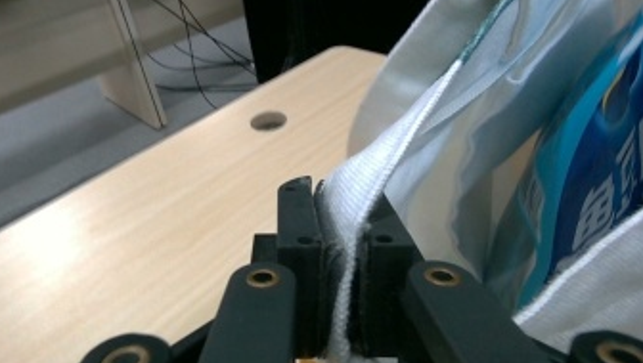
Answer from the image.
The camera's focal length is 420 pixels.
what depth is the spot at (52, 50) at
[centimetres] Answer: 137.4 centimetres
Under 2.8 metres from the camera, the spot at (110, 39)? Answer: yes
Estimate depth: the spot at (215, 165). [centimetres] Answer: 50.9 centimetres
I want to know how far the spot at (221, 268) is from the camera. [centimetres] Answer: 37.7 centimetres
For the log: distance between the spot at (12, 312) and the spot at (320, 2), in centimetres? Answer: 130.5 centimetres
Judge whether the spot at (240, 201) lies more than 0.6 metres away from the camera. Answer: no
